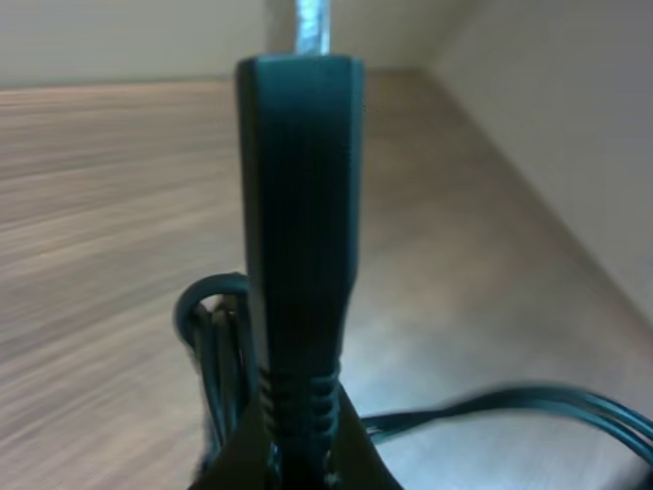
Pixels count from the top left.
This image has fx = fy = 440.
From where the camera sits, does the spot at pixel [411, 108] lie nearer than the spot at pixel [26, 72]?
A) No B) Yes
A
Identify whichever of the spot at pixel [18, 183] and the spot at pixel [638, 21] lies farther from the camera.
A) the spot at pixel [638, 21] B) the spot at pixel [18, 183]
A
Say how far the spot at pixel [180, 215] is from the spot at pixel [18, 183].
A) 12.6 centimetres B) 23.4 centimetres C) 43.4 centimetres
A
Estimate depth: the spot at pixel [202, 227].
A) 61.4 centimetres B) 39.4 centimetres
B
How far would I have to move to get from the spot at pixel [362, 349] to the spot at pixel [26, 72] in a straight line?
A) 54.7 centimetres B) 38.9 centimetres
B
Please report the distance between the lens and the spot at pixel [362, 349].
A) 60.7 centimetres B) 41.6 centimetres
B
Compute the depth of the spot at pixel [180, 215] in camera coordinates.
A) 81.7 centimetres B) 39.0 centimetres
B
